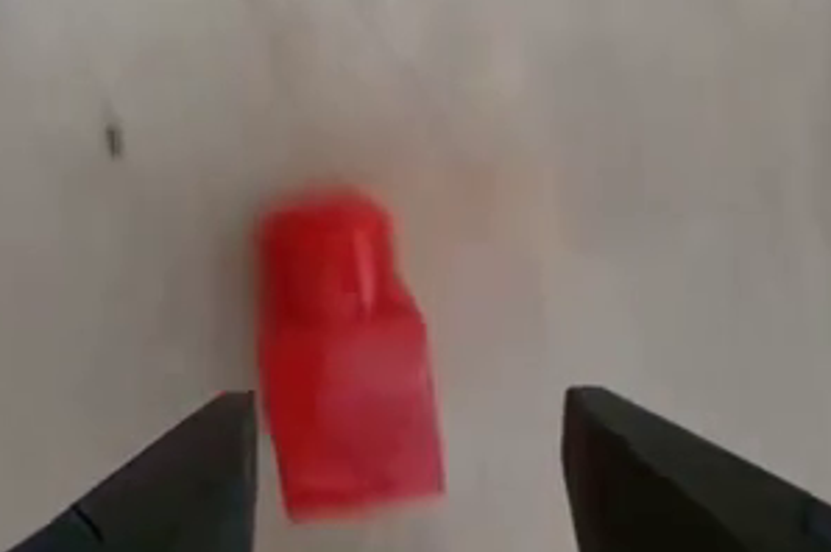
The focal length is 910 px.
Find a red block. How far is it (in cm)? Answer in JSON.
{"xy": [349, 358], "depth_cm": 16.3}
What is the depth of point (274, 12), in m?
0.176
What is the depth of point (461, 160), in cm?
18.6
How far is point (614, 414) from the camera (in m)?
0.097
